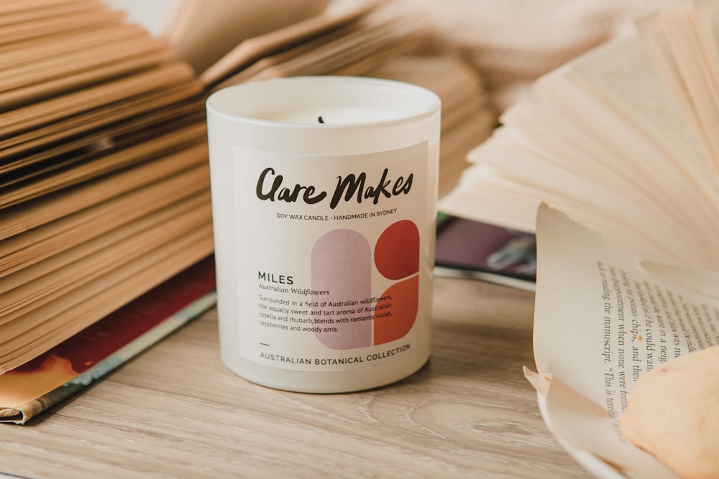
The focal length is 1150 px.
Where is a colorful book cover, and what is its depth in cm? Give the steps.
Pixel: (484, 252)
Edges: (436, 239), (536, 266)
Apparent span = √((536 - 436)² + (266 - 239)²) = 104 px
Actual span ≈ 4.3 cm
Distance = focal length · actual span / apparent span = 1150 · 4.3 / 104 = 47.5 cm
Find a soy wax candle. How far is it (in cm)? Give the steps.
Pixel: (323, 230)
Edges: (323, 77), (326, 391)
Apparent span = √((326 - 323)² + (391 - 77)²) = 314 px
Actual span ≈ 10.3 cm
Distance = focal length · actual span / apparent span = 1150 · 10.3 / 314 = 37.7 cm
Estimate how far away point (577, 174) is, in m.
0.441
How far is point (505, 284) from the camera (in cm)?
46.3
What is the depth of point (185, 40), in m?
0.459
